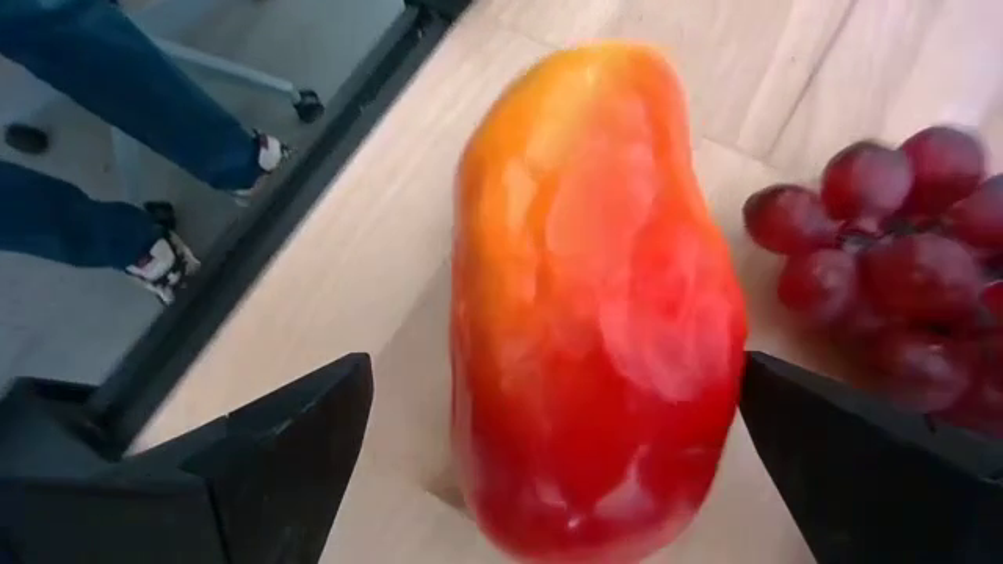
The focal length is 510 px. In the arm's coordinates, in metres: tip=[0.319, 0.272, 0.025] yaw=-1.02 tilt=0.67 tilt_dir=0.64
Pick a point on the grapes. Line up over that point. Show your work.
Grapes: at (892, 268)
Going straight down, the gripper lands at: (552, 370)
Error right in the image ≈ 0.072 m
Error up in the image ≈ 0.020 m
Image right, in the arm's axes = (cos(yaw), sin(yaw)) = (cos(-1.02), sin(-1.02)) = (0.523, -0.852)
Image up, in the arm's axes = (-sin(yaw), cos(yaw)) = (0.852, 0.523)
Move = error right × image right + error up × image up = 0.072 × (0.523, -0.852) + 0.020 × (0.852, 0.523) = (0.055, -0.051) m
Goal = tip + move = (0.319, 0.272) + (0.055, -0.051) = (0.374, 0.221) m
Length of the move = √(0.055² + (-0.051)²) = 0.075 m
Lined up before the move (within 0.02 m)? 0.075 ≥ 0.02, so no
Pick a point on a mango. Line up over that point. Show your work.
Mango: at (596, 306)
Going straight down, the gripper lands at: (552, 370)
Error right in the image ≈ 0.007 m
Error up in the image ≈ 0.007 m
Image right, in the arm's axes = (cos(yaw), sin(yaw)) = (cos(-1.02), sin(-1.02)) = (0.523, -0.852)
Image up, in the arm's axes = (-sin(yaw), cos(yaw)) = (0.852, 0.523)
Move = error right × image right + error up × image up = 0.007 × (0.523, -0.852) + 0.007 × (0.852, 0.523) = (0.010, -0.002) m
Goal = tip + move = (0.319, 0.272) + (0.010, -0.002) = (0.329, 0.270) m
Length of the move = √(0.010² + (-0.002)²) = 0.010 m
Lined up before the move (within 0.02 m)? 0.010 < 0.02, so yes
